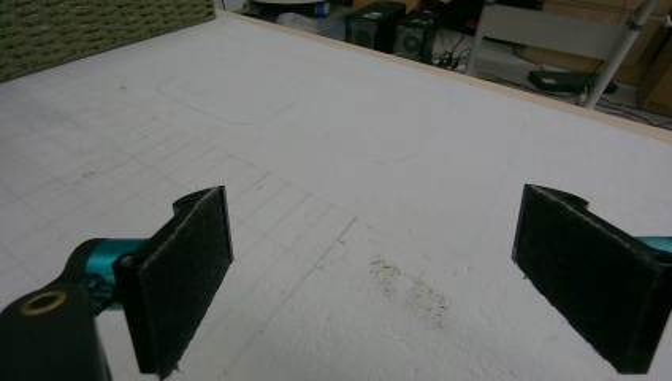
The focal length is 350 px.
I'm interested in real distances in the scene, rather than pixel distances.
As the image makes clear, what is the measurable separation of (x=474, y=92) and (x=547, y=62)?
7.352 ft

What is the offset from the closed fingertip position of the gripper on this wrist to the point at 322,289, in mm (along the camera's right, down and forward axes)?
(-16, 48, 78)

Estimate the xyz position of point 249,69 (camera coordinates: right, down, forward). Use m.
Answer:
(-0.102, -0.142, 0.405)

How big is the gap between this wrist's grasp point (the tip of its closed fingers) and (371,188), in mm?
145

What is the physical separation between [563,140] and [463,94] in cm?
11.1

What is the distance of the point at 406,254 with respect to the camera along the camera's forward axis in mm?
211

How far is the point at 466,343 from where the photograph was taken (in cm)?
17.2

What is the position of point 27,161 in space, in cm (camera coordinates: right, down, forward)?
(-23.6, -2.2, 26.2)

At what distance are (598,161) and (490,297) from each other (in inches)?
7.73

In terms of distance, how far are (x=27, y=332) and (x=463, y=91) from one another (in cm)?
40.8

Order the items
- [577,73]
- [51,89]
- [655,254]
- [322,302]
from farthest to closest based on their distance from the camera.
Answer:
[577,73]
[51,89]
[322,302]
[655,254]

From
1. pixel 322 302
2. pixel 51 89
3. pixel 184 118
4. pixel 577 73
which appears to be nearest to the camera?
pixel 322 302

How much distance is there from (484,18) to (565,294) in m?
1.89

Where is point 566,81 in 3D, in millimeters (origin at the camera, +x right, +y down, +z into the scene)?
(1285, -602, 1904)

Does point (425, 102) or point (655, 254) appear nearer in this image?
point (655, 254)

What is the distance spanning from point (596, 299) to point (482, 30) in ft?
6.26

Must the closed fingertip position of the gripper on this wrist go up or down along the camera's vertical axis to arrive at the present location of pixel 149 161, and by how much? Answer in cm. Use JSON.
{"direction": "up", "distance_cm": 2.9}

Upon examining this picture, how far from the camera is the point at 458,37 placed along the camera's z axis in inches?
96.80

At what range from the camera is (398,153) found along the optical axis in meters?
0.29

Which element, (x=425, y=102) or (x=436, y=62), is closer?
(x=425, y=102)

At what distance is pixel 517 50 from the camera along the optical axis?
90.79 inches

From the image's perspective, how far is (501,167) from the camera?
28.2 cm

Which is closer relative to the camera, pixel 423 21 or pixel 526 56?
pixel 423 21

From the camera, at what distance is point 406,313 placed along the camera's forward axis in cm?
18.2

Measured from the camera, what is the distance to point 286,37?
492mm

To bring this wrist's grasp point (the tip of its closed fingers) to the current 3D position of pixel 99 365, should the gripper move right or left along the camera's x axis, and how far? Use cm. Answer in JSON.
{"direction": "left", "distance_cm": 3.9}

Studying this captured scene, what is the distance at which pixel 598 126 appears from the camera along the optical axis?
13.48 inches
